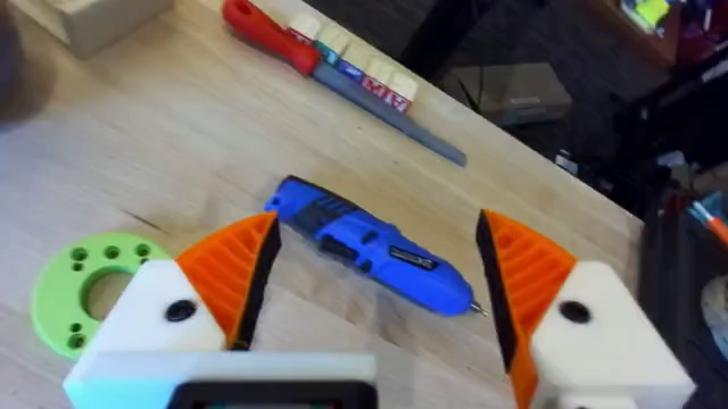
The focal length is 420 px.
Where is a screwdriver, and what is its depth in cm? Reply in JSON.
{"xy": [353, 236], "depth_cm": 35.8}
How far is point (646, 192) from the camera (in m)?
2.001
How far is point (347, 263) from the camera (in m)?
0.387
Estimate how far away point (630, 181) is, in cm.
202.8
